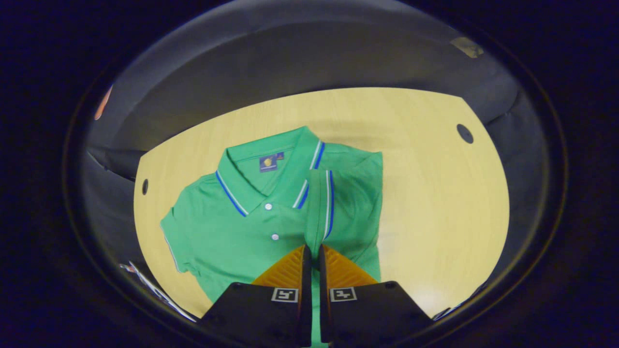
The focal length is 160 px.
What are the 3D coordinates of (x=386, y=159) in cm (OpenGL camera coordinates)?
(11.3, 3.1, -21.0)

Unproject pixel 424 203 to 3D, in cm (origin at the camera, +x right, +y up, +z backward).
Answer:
(16.9, -4.2, -18.2)

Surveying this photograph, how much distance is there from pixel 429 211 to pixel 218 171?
13.28 inches

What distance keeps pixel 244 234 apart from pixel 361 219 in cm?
15.7

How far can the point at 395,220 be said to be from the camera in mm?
181

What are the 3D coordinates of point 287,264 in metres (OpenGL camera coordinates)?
(-0.018, -0.078, -0.105)

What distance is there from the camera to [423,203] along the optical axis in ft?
0.597

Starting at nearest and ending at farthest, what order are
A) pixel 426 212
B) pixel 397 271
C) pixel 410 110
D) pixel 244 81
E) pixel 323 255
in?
pixel 323 255, pixel 397 271, pixel 426 212, pixel 244 81, pixel 410 110

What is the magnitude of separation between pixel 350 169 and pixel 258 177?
0.129m

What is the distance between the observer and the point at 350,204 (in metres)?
0.185

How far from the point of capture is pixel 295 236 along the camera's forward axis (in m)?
0.181

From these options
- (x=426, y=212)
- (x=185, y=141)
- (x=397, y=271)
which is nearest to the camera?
(x=397, y=271)

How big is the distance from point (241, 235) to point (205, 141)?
22.5 centimetres

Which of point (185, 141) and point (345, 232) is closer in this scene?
point (345, 232)

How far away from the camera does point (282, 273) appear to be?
0.090m

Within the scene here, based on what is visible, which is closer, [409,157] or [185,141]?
[409,157]

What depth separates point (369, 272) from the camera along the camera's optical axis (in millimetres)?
152

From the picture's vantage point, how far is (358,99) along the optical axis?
255mm

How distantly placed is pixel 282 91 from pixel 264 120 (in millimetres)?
75

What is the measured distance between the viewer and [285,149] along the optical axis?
22.5 centimetres

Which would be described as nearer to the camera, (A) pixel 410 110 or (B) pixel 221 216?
(B) pixel 221 216

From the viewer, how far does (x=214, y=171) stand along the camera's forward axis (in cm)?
23.4

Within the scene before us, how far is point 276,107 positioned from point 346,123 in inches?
5.45
